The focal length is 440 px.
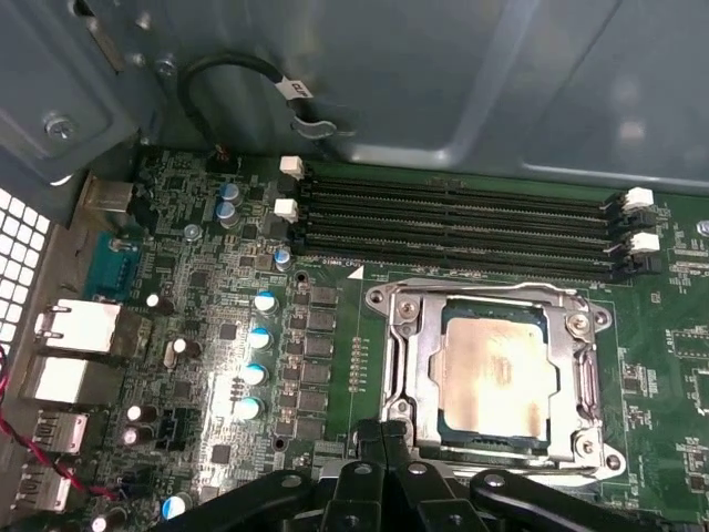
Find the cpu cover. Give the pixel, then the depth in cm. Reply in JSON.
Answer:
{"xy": [414, 365], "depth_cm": 16.9}

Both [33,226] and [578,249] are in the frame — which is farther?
[578,249]

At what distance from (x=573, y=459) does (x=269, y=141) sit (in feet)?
0.580

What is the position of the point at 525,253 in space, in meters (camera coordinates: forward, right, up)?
(0.190, 0.075, 0.008)

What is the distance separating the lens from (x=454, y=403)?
16.4 centimetres

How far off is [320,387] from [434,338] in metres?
0.048

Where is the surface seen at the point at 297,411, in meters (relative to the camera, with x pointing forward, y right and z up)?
(0.166, -0.021, -0.053)

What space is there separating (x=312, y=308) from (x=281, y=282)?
18mm

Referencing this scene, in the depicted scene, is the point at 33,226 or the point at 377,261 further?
the point at 377,261

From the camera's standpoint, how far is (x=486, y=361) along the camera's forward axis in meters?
0.168

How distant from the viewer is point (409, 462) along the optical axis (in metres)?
0.119

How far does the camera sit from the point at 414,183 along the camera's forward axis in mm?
197

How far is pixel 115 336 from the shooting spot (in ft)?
0.492

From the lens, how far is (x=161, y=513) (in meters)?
0.153

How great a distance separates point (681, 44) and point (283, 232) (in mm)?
141

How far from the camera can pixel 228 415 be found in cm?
16.8

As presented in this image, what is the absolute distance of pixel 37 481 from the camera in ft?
0.477

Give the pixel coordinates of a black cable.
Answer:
[233, 59]

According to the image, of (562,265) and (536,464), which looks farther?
(562,265)
